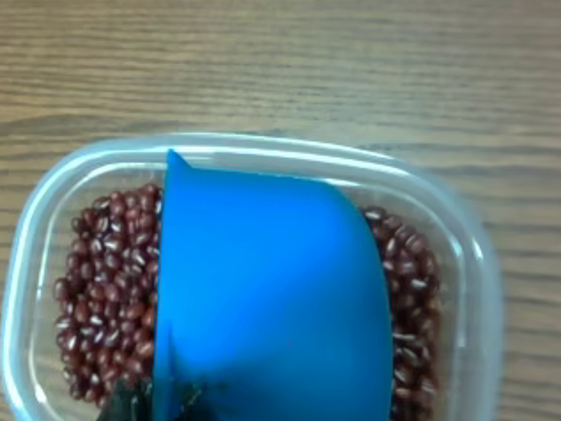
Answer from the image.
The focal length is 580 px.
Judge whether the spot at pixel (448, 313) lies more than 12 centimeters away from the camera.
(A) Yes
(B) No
A
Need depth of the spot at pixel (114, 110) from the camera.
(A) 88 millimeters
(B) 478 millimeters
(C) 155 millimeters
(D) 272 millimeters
D
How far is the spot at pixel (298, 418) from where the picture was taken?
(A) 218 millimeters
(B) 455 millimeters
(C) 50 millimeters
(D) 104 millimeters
D
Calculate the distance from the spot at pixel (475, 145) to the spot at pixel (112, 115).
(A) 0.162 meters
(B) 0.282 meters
A
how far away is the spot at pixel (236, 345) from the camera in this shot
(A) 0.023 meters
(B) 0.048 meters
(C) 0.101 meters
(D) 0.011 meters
C
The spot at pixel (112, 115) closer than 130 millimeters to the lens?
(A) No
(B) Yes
A
